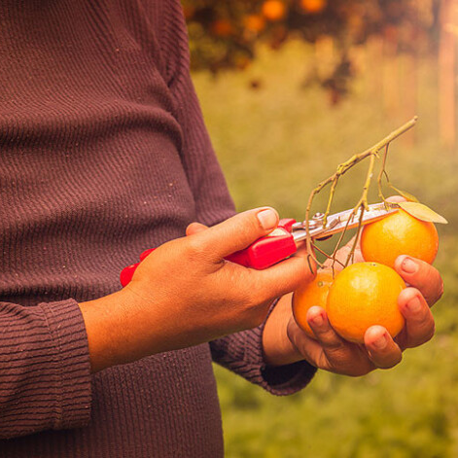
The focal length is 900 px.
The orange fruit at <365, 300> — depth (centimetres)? 67.4 centimetres.
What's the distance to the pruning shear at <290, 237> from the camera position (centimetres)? 67.4 centimetres.
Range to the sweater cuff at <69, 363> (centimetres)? 63.0 centimetres.
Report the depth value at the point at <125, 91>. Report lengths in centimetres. 78.6 centimetres.
